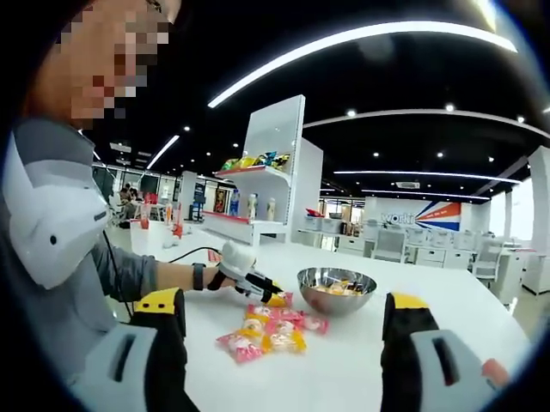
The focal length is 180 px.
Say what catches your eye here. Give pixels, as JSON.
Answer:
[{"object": "bench", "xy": [344, 369]}]

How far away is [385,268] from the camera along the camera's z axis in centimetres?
82.5

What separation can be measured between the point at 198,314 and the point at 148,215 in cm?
109.0

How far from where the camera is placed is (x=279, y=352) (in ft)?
0.771

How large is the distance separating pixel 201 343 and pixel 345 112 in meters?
3.152

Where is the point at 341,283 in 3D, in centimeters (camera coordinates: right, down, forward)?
(15.9, 20.8, 44.2)

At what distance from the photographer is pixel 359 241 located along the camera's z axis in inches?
92.06

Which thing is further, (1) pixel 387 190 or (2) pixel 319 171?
(1) pixel 387 190

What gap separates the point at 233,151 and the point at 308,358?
5.437m

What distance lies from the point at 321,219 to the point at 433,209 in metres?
6.619

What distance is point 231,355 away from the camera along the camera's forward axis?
20.8 cm

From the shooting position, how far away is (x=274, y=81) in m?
2.350

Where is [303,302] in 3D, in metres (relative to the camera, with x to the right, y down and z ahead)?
(0.057, 0.260, 0.443)

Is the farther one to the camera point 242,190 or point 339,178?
point 339,178

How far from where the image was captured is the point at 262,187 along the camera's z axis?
5.057ft

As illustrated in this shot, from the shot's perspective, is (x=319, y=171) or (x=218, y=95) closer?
(x=218, y=95)

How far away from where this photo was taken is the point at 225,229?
1.354m

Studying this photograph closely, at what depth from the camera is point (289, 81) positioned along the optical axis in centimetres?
229.9
